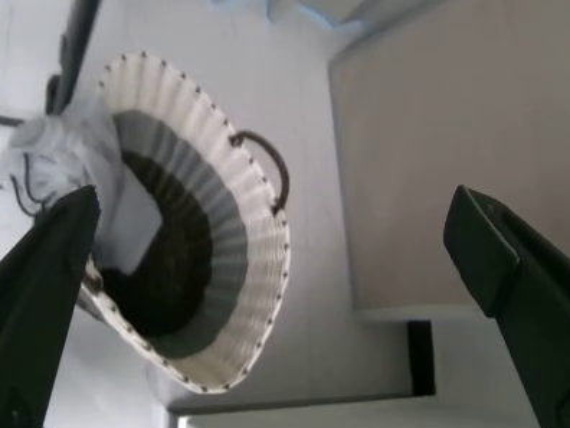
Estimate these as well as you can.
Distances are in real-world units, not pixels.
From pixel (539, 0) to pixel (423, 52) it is 0.28 meters.
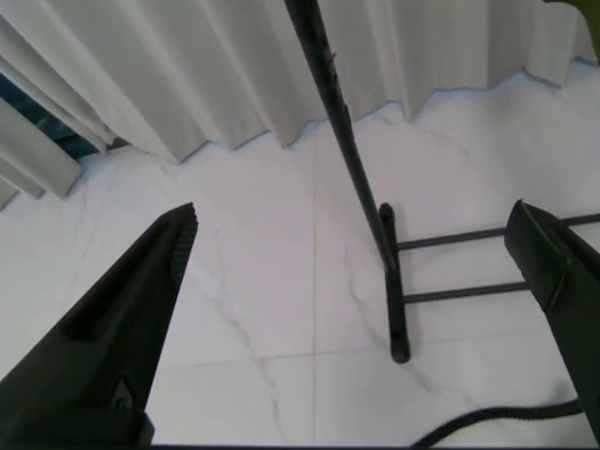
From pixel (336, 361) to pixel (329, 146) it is 0.67 meters.
